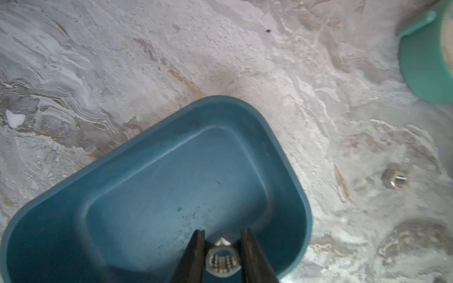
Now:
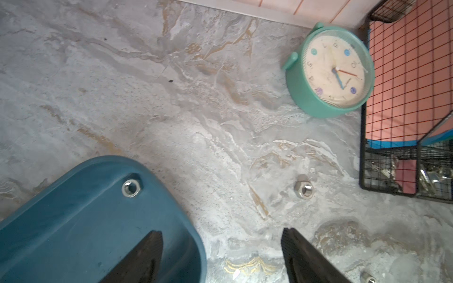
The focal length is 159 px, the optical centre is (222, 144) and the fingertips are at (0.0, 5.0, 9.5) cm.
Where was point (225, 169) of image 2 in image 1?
[312, 141]
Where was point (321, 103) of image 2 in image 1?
[451, 84]
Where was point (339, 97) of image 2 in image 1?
out of view
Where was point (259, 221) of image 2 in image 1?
[338, 202]
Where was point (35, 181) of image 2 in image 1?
[125, 117]
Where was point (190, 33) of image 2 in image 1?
out of view
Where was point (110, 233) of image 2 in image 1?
[191, 182]
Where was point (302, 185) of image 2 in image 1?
[395, 174]
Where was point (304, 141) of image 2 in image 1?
[405, 126]
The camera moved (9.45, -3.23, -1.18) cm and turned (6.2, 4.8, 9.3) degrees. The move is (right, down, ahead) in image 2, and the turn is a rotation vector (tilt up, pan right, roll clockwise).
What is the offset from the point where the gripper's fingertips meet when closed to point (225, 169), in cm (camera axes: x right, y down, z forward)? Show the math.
Match in image 1: (312, 141)
Lens distortion: small
Corrected for the turn = (312, 141) rotated by (-6.2, -4.8, -9.3) degrees = (295, 145)
Disparity in x = 295 − 225 = 70 px
Pixels from centre = 295 − 222 = 73 px
Depth = (focal length × move right − pixels from centre × move ahead) ÷ disparity = (159 × 9.45 − 73 × (-1.18)) ÷ 70 = (1502.55 − (-86.14)) ÷ 70 = 1588.69 ÷ 70 = 22.7 cm
Right of the camera ≈ 0.5 cm
Down from the camera ≈ 3.3 cm
Offset = (right, down, depth) − fingertips = (0.5, 3.3, 22.7) − (0.0, 5.0, 9.5) = (0.5, -1.7, 13.2) cm
Between the fingers? no
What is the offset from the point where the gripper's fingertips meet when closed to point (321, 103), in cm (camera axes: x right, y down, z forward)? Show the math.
Match in image 1: (451, 84)
Lens distortion: small
Corrected for the turn = (451, 84) rotated by (-6.2, -4.8, -9.3) degrees = (397, 78)
Disparity in x = 397 − 321 = 76 px
Pixels from centre = 397 − 222 = 175 px
Depth = (focal length × move right − pixels from centre × move ahead) ÷ disparity = (159 × 9.45 − 175 × (-1.18)) ÷ 76 = (1502.55 − (-206.5)) ÷ 76 = 1709.05 ÷ 76 = 22.5 cm
Right of the camera ≈ 14.1 cm
Down from the camera ≈ -5.5 cm
Offset = (right, down, depth) − fingertips = (14.1, -5.5, 22.5) − (0.0, 5.0, 9.5) = (14.1, -10.5, 13.0) cm
Between the fingers? no
